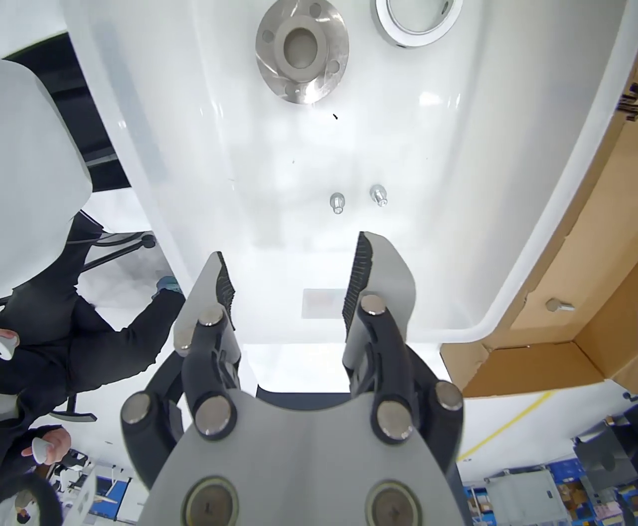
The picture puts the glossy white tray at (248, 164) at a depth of 0.190 metres.
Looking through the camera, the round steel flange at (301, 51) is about 0.131 metres away.
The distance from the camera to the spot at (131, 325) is 0.900 metres.
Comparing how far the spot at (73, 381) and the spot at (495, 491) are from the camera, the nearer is the spot at (73, 381).
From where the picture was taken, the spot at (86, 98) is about 0.471 metres away.
